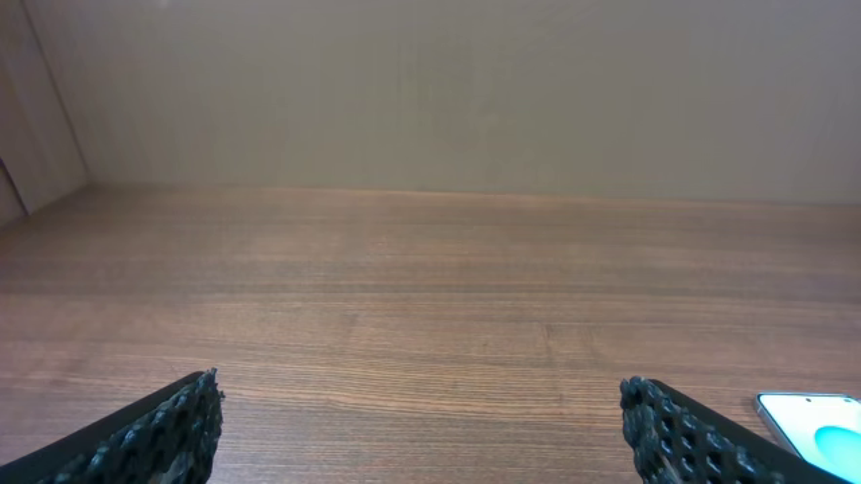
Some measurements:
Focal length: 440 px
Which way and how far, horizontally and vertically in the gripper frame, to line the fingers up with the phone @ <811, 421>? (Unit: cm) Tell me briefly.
Shift 25 cm to the right and 16 cm down.
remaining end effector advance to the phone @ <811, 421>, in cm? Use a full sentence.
For the fingertips to be even with the phone @ <811, 421>, the arm must advance 13 cm.
